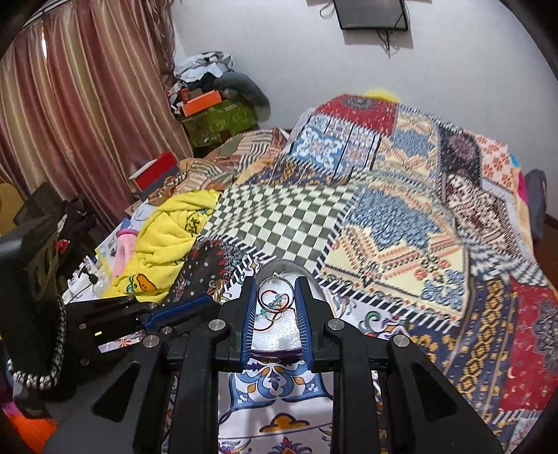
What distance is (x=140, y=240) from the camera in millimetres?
484

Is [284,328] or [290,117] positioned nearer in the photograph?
[284,328]

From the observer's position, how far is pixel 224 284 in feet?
0.845

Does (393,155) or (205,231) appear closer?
(205,231)

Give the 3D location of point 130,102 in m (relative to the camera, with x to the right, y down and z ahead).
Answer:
(-1.129, -1.023, 1.217)

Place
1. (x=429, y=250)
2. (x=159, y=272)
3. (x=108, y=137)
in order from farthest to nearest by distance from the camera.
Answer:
(x=108, y=137) → (x=159, y=272) → (x=429, y=250)

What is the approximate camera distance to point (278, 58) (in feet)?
3.819

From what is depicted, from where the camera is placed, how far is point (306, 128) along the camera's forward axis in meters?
0.539

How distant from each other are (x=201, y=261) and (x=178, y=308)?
0.559 feet

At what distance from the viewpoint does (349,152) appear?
0.511 metres

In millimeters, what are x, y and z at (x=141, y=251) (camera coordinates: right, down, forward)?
(-322, 51, 461)

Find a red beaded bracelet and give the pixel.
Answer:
(275, 302)

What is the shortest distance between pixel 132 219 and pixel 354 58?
4.835 ft

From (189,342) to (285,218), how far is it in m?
0.232

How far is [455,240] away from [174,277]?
0.501 meters

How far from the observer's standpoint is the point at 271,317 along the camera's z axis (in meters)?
0.193

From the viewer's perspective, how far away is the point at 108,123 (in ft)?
3.783

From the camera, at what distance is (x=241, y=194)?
40.2 cm
